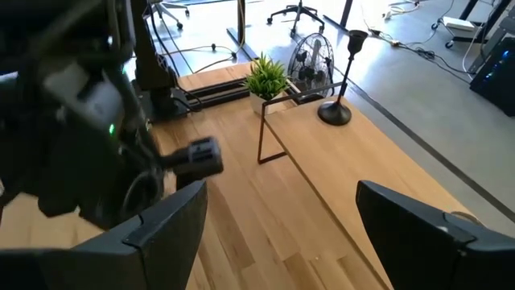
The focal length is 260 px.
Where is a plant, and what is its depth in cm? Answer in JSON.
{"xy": [265, 83], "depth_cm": 65.6}
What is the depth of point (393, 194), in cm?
8.9
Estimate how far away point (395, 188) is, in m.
0.422
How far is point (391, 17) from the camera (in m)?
3.576
